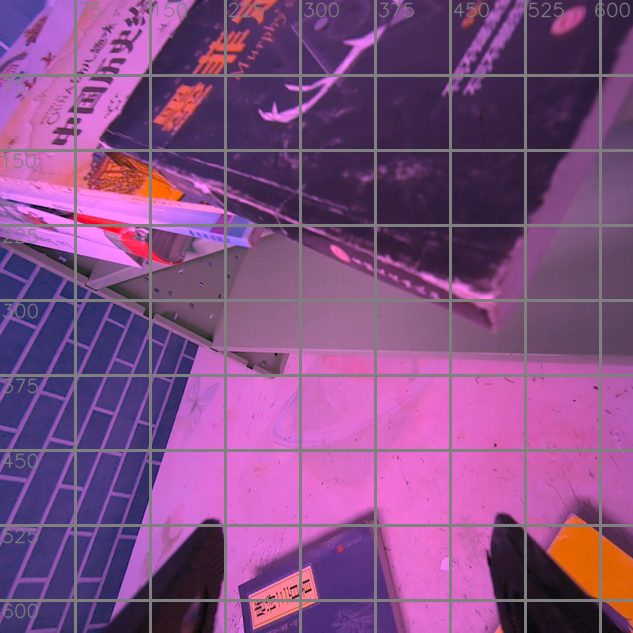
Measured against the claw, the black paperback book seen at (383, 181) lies right.
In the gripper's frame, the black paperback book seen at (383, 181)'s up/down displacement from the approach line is 8 centimetres up.
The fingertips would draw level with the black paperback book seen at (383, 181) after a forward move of 3 centimetres.
